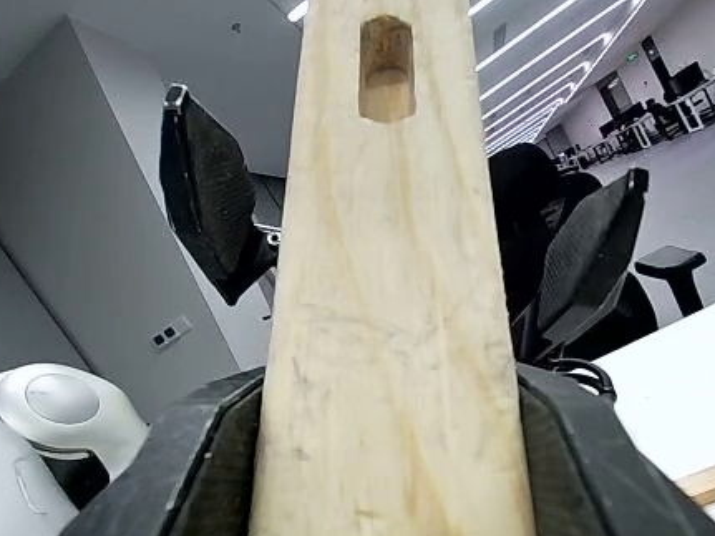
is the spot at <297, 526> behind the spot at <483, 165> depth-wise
nope

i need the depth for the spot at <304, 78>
4.3 inches

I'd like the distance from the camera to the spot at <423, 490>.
2.6 inches

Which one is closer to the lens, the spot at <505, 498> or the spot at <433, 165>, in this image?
the spot at <505, 498>

